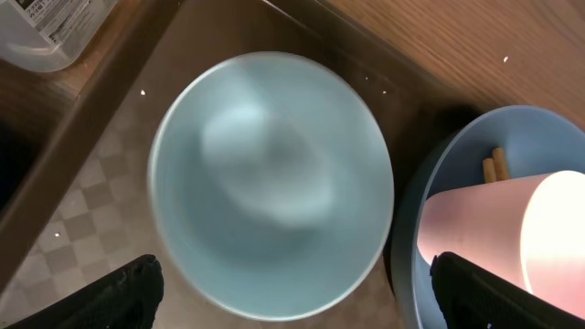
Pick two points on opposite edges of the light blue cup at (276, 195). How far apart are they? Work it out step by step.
Physical span ≈ 12.0 cm
Endpoints: (212, 67), (331, 305)
Span in the image = √((331 - 212)² + (305 - 67)²) = 266 px
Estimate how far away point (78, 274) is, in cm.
14.9
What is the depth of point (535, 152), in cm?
23.0
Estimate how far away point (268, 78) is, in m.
0.14
